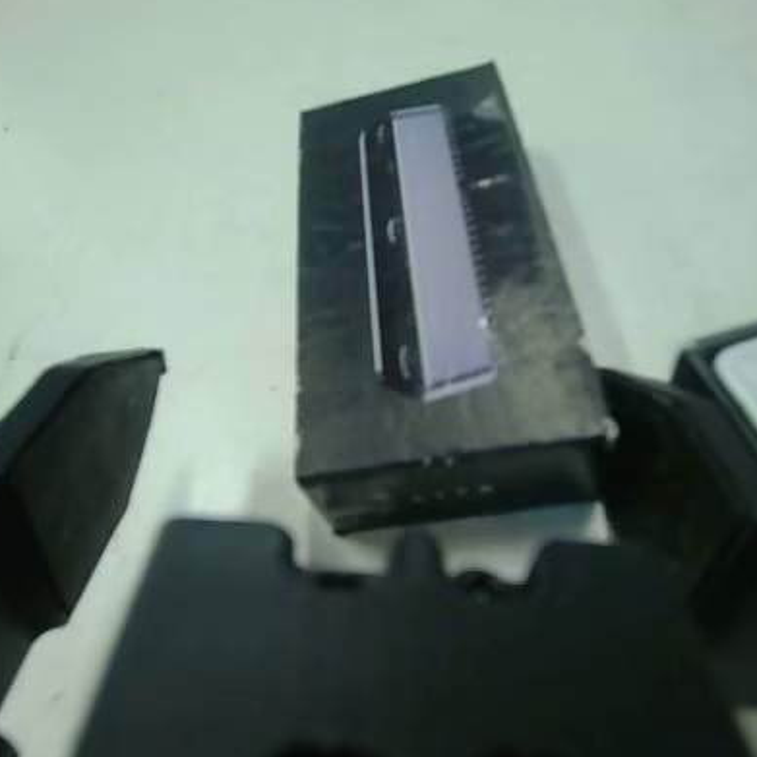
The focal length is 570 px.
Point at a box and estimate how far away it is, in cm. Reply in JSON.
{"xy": [450, 401], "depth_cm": 10.8}
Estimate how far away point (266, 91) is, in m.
0.216
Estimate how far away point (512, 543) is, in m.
0.121
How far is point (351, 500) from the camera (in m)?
0.114
